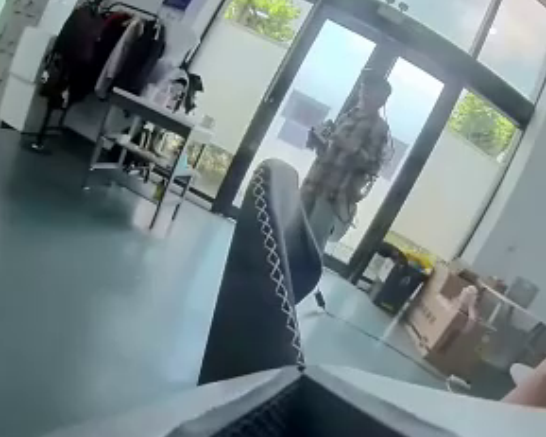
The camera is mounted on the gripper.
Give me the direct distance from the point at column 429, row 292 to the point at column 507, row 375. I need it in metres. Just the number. 1.478
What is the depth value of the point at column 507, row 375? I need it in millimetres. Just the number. 2265
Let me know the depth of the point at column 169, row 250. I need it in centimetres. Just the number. 185.2
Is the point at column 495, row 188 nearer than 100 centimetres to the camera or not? Nope.
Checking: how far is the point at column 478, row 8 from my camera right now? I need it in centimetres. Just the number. 237.6
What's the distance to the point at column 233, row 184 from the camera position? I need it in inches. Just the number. 117.8
